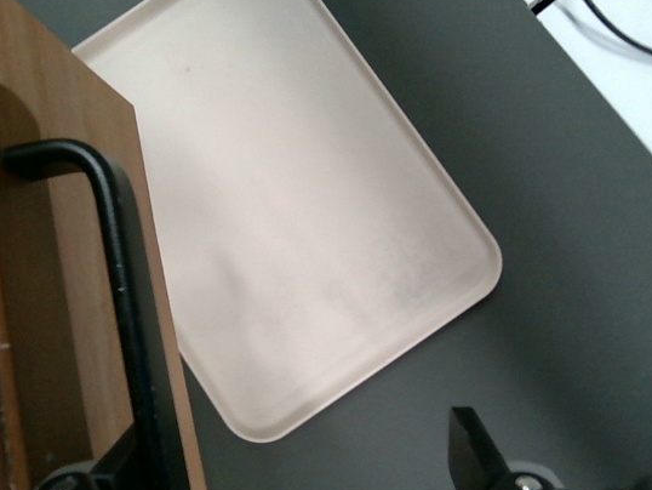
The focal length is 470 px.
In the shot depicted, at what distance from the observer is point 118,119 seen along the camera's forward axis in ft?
0.724

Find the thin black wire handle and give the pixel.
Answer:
[124,279]

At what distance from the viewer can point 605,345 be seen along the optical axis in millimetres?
383

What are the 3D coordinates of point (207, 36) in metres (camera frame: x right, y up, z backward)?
(-0.107, 0.188, -0.427)

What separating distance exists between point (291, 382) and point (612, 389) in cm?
26.9

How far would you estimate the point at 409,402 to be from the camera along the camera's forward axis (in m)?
0.387

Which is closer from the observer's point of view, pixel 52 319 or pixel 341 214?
pixel 52 319

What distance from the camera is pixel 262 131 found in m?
0.416

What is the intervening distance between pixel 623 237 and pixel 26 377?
1.411 feet

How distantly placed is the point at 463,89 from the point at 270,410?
1.065ft

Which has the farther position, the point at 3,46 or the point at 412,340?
the point at 412,340

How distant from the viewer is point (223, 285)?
1.325 ft

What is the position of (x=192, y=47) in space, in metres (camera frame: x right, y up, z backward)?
(-0.121, 0.178, -0.426)

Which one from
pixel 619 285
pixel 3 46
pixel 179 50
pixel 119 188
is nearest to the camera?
pixel 119 188

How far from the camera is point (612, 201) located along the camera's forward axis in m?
0.395

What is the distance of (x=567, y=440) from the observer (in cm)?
37.7

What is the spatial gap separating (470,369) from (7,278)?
1.133 ft

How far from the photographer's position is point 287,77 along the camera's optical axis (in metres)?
0.419
